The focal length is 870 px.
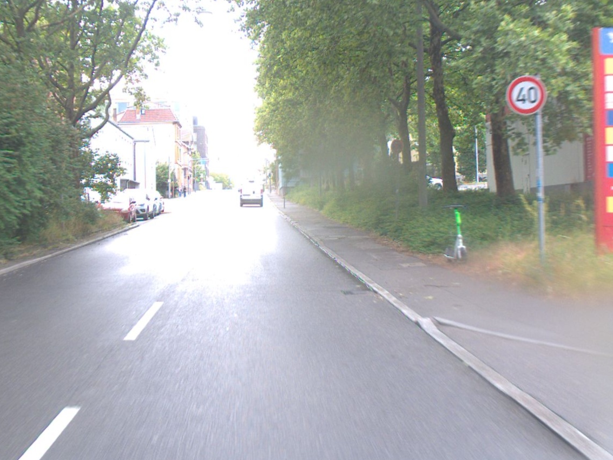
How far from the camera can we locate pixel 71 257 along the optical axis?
66.2 ft

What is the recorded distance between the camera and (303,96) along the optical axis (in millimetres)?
35793

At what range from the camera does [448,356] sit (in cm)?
845

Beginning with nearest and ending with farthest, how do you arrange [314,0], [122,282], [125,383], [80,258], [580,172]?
[125,383], [122,282], [80,258], [314,0], [580,172]

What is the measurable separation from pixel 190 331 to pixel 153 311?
65.7 inches

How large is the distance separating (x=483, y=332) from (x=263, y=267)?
884 centimetres

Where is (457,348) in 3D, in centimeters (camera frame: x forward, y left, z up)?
(875, -149, -111)

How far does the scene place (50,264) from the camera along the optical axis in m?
18.5

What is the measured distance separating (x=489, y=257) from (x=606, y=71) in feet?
13.3

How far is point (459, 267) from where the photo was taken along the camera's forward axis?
16.8 m

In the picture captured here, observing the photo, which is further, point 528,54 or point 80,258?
point 80,258

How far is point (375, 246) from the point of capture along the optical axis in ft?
76.2

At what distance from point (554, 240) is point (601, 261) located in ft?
10.5

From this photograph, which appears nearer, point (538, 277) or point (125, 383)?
point (125, 383)

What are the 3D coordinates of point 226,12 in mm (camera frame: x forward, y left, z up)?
(33619, 3123, 8075)

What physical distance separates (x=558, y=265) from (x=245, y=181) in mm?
64190

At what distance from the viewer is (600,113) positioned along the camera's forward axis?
1391 centimetres

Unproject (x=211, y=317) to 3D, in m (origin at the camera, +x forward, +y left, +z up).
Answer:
(10.76, 1.17, -1.03)

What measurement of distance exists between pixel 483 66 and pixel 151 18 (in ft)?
62.8

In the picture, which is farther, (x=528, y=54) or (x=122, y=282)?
(x=528, y=54)

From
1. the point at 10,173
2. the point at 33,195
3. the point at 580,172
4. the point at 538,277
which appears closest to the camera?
the point at 538,277

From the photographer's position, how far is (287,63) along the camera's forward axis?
34.8 metres

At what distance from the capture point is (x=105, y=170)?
35606 mm
